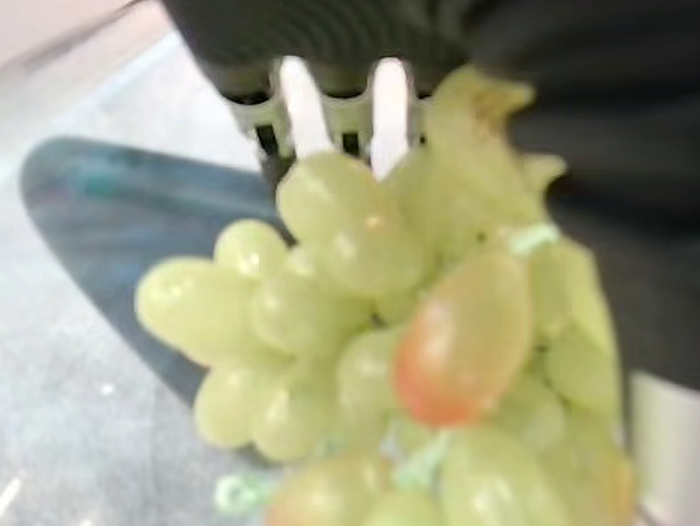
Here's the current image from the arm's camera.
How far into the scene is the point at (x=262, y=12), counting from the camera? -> 6.8cm
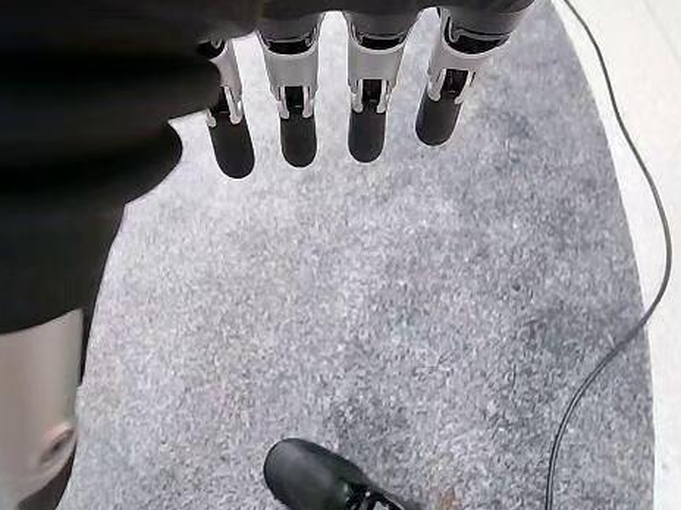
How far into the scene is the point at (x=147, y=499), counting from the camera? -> 52.4cm
